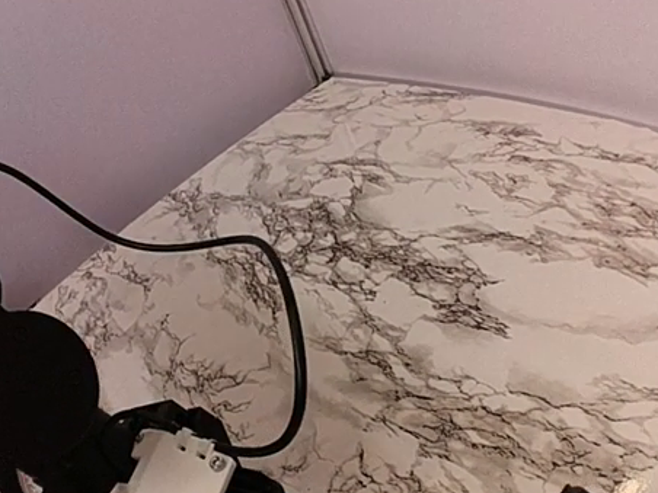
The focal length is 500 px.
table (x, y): 530,224
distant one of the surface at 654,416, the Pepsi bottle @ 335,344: Pepsi bottle not visible
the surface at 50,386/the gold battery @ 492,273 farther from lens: no gold battery in this image
